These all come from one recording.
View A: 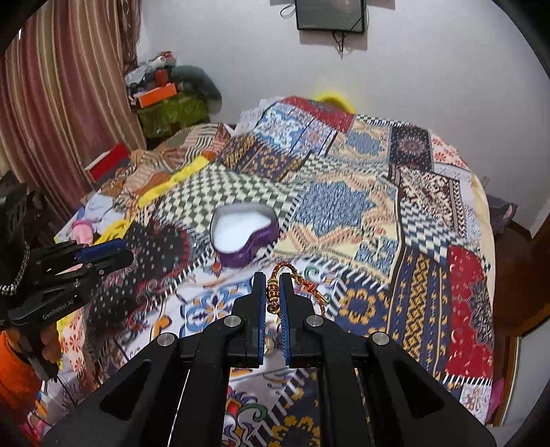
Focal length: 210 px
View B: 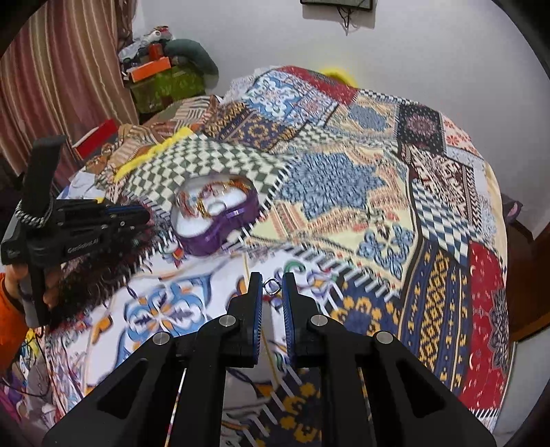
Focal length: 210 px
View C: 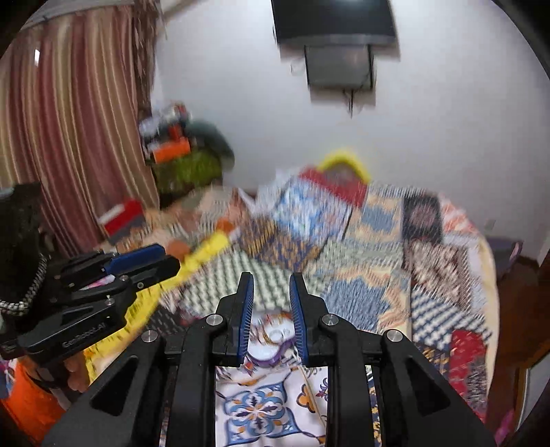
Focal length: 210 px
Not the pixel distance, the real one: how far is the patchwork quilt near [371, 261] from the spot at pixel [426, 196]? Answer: Around 42.2 cm, point to point.
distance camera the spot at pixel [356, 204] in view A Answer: 31.6 cm from the camera.
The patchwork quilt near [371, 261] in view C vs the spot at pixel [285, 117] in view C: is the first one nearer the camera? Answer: yep
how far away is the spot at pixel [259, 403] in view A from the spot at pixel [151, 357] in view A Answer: That's roughly 11.6 cm.
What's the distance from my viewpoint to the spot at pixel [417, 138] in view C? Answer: Approximately 95.3 cm.
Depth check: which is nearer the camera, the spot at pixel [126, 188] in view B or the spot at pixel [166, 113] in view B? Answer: Looks like the spot at pixel [126, 188] in view B.
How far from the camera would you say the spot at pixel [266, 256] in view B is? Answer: That's 17.3 cm.
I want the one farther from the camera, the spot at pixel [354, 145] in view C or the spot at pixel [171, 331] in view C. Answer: The spot at pixel [354, 145] in view C is deeper.
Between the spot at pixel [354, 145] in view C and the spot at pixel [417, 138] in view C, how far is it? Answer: They're about 42.3 cm apart.
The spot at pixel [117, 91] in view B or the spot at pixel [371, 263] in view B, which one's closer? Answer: Should be the spot at pixel [371, 263] in view B.
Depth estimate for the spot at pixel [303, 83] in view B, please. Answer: About 47.7 cm from the camera.
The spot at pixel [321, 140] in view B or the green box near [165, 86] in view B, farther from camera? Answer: The green box near [165, 86] in view B, it's more distant.
